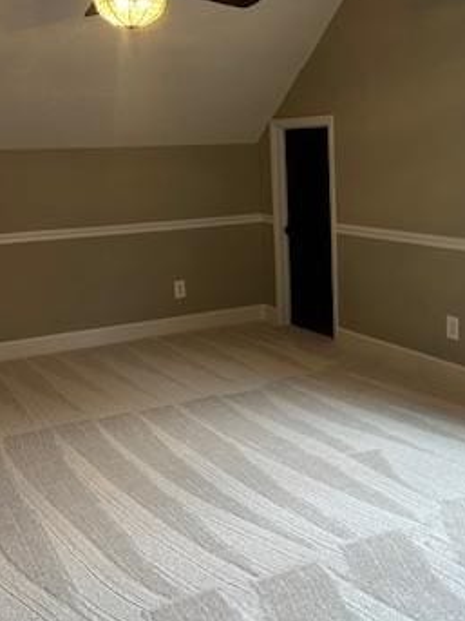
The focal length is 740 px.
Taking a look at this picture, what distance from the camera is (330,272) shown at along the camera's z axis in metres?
5.60

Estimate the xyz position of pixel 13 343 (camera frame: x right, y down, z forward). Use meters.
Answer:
(-1.57, 0.23, 5.52)

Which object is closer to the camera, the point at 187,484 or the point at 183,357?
the point at 187,484

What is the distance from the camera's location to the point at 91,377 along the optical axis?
499 centimetres

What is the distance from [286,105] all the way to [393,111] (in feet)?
4.28

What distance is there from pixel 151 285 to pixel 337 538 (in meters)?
3.43

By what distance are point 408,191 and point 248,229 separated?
1941 mm

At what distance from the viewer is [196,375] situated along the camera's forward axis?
491 cm

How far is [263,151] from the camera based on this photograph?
607cm

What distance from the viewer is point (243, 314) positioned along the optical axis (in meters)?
6.29

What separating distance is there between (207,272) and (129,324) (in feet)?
2.52

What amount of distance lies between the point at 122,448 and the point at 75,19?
99.6 inches

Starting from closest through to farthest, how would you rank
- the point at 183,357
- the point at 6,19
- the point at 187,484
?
the point at 187,484 < the point at 6,19 < the point at 183,357

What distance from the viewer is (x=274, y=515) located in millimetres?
3033

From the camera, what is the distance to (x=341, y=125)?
5035 mm

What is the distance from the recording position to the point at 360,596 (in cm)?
246

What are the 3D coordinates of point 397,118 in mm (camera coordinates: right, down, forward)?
(1032, -1204, 4506)

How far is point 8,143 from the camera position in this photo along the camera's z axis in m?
5.26

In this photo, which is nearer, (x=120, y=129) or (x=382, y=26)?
(x=382, y=26)

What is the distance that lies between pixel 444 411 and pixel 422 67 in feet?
6.63

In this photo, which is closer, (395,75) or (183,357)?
(395,75)

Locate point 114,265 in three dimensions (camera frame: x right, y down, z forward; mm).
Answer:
(-893, -354, 5768)

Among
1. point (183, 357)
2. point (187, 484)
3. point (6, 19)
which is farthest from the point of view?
point (183, 357)
